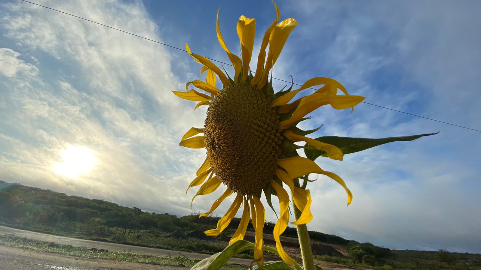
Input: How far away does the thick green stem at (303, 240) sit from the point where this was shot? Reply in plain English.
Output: In camera coordinates, the thick green stem at (303, 240) has a depth of 40 centimeters.
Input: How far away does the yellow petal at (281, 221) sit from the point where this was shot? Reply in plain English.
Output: In camera coordinates, the yellow petal at (281, 221) has a depth of 39 centimeters.
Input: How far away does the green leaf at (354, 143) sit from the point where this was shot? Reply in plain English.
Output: In camera coordinates, the green leaf at (354, 143) has a depth of 37 centimeters.
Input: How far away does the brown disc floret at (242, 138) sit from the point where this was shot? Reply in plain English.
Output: In camera coordinates, the brown disc floret at (242, 138) has a depth of 44 centimeters.
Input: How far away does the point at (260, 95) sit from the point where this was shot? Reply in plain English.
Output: In camera coordinates, the point at (260, 95) has a depth of 46 centimeters.
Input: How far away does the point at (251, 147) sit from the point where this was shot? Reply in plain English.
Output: In camera coordinates, the point at (251, 147) has a depth of 44 centimeters.
